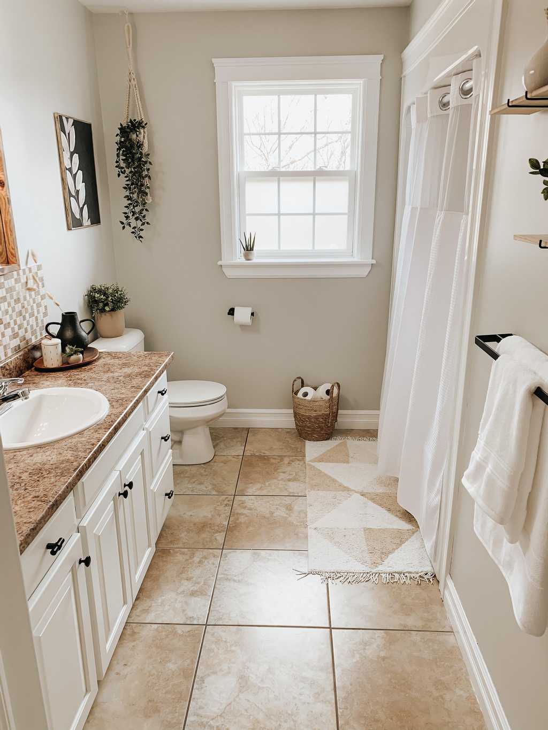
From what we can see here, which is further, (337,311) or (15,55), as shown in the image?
(337,311)

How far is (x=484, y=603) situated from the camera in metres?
1.87

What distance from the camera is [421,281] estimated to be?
2713mm

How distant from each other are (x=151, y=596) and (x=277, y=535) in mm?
671

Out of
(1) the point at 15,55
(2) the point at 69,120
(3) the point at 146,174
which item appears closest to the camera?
(1) the point at 15,55

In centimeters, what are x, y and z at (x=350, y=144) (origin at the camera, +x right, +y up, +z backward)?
(46, 134, -350)

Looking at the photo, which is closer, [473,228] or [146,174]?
[473,228]

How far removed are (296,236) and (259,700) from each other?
8.57ft

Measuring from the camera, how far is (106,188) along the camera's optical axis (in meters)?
3.49

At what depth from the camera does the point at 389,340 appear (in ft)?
11.1

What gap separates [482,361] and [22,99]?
216 centimetres

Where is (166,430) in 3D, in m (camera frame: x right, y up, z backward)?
(-0.50, -0.31, -2.69)

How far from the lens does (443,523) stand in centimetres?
234

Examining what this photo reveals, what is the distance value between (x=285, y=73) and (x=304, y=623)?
2.89 m

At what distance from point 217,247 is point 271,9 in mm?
1357

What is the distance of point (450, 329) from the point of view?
2.21 metres

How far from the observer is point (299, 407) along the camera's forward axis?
12.0 feet

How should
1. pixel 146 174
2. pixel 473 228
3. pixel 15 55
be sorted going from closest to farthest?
pixel 473 228 < pixel 15 55 < pixel 146 174

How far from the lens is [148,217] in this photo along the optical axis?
356cm

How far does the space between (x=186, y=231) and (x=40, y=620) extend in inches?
104

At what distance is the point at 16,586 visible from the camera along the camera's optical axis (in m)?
0.90

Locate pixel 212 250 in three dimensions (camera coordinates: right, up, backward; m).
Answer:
(-0.39, 0.72, -3.62)

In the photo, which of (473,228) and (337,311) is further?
(337,311)
